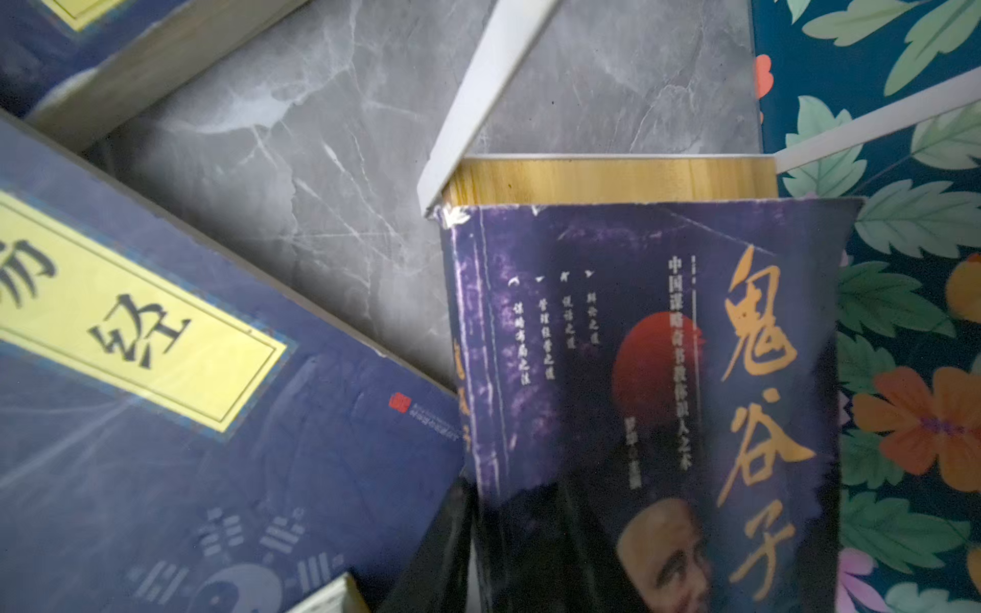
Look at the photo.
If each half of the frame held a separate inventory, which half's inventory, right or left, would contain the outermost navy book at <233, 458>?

left

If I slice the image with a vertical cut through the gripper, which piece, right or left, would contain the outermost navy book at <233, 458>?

left

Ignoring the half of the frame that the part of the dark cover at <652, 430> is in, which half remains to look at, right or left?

left

